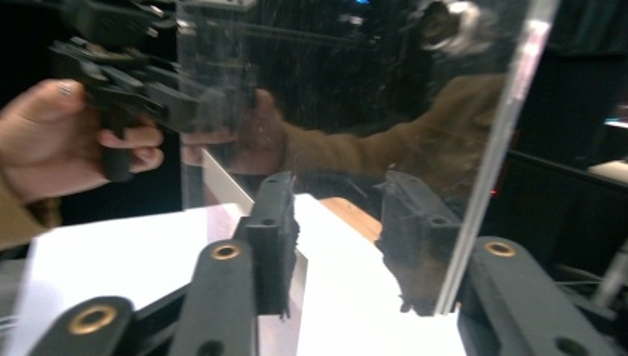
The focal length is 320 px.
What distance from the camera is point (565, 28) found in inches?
58.51

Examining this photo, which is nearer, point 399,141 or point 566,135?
point 399,141

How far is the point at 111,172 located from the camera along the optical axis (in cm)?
28.6

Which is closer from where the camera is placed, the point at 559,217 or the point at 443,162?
the point at 443,162

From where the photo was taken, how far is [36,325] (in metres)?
0.341

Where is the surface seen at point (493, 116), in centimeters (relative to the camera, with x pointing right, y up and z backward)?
(3.1, 1.1, -5.6)

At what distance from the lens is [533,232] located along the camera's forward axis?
1.690 metres

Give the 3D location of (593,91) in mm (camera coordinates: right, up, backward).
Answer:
(1199, 370, -1369)

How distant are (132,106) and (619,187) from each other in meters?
1.119

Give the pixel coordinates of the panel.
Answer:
(356,89)

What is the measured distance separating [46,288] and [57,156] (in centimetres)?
21.6

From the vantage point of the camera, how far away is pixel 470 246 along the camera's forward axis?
0.064 metres

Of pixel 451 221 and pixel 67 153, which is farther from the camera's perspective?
pixel 67 153

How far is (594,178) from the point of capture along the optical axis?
0.876 metres

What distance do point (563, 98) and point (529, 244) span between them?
758 mm

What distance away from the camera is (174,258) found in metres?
0.470

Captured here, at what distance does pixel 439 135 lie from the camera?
66mm

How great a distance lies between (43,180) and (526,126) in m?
1.953
